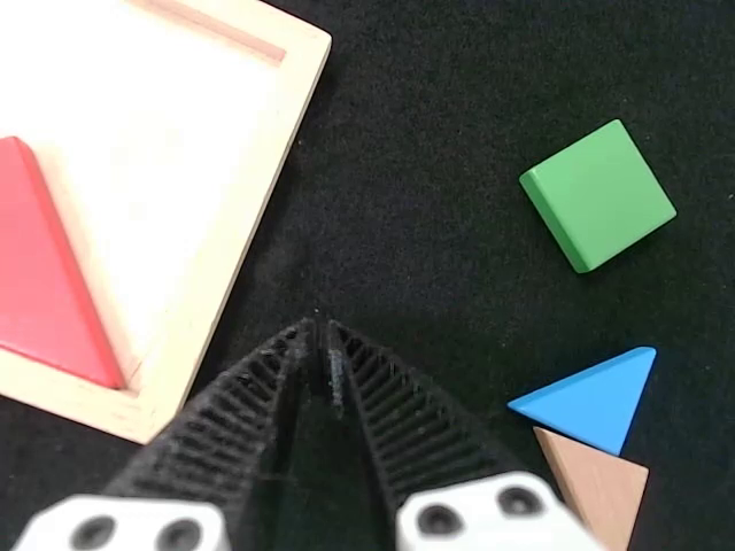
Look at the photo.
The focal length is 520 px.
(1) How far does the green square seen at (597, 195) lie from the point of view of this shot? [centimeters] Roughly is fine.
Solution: approximately 16 cm
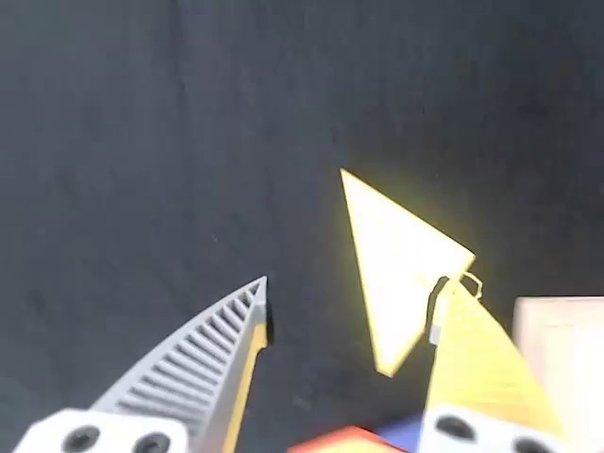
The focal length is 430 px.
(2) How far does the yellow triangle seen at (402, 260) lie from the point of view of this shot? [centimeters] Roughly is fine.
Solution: approximately 20 cm
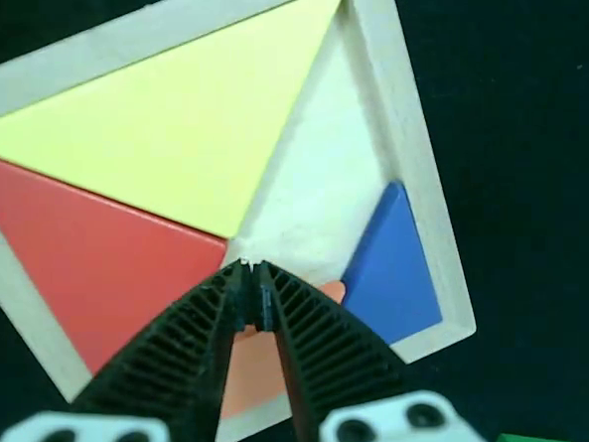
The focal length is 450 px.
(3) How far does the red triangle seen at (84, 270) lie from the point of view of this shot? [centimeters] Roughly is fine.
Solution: approximately 13 cm
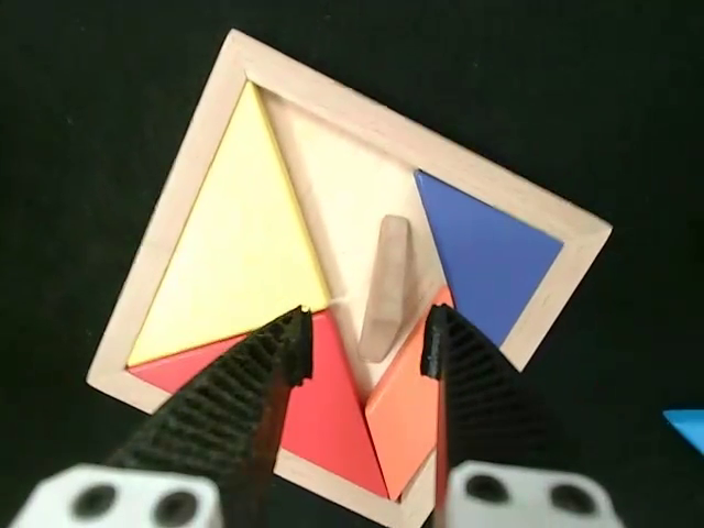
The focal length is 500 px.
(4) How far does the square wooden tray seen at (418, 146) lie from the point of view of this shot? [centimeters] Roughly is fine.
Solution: approximately 15 cm
